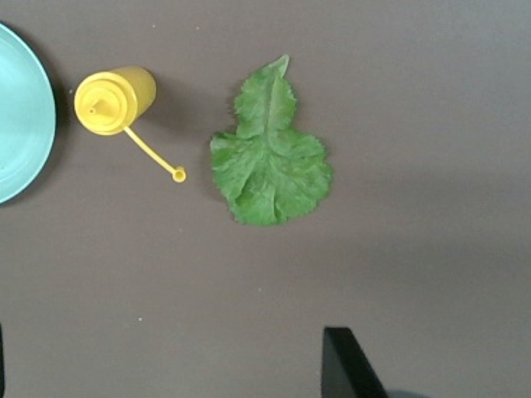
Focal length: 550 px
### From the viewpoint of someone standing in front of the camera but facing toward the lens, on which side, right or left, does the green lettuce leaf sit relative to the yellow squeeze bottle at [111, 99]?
left

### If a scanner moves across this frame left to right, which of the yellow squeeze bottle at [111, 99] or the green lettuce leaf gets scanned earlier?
the yellow squeeze bottle

